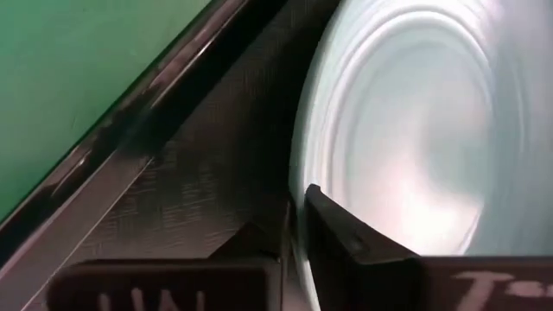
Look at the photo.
the tray floor at (x=199, y=173) vs the point at (x=449, y=66), which is further away
The point at (x=449, y=66).
What depth does the camera see the point at (x=374, y=123) at? In cm, please. Write numbers in words.
Thirteen centimetres.
Along the viewing direction, how far away is the point at (x=263, y=58)? In cm, please. Write numbers in words.
Twelve centimetres.
Which has the lower depth value, the point at (x=59, y=235) or the point at (x=248, y=17)?
The point at (x=59, y=235).
Out of the point at (x=371, y=149) and the point at (x=238, y=39), which is closer in?
The point at (x=238, y=39).
How far off is the point at (x=248, y=17) from the tray floor at (x=199, y=173)? In cm, please. Write numbers in words.
Seven centimetres.
What's the spatial distance between the point at (x=371, y=149) and the point at (x=238, y=39)? In cm, please. Write numbers in words.
Eight centimetres.
